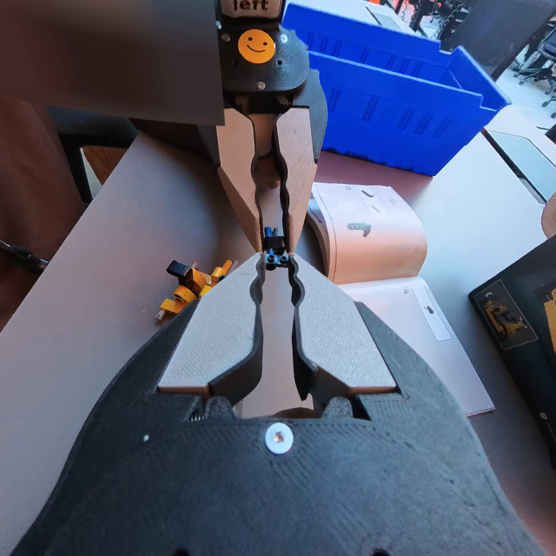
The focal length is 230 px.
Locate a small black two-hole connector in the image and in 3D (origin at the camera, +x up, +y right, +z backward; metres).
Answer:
(277, 260), at (0.011, 0.000, -0.154)

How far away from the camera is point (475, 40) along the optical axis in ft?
3.41

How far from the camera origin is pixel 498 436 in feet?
0.56

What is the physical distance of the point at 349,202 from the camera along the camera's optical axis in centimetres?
22.8

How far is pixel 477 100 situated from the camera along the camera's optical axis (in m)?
0.26

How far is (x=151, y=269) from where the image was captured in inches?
7.89

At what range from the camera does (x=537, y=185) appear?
38.2 cm

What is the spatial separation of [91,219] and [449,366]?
34.1cm

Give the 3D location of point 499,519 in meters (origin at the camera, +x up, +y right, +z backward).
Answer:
(-0.044, 0.040, -0.043)

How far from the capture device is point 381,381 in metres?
0.07

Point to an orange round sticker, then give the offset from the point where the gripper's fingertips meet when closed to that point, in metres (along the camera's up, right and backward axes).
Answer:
(256, 46), offset (0.147, -0.015, -0.009)

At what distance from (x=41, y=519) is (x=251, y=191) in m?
0.15

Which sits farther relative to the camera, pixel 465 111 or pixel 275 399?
pixel 465 111

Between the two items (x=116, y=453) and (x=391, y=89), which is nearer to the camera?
(x=116, y=453)

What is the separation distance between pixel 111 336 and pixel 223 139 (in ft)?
0.52

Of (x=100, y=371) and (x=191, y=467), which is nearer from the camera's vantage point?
(x=191, y=467)

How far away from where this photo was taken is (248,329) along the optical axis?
0.08 metres

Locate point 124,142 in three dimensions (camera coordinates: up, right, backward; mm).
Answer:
(217, -245, -372)

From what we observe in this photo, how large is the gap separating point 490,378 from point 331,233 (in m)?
0.18
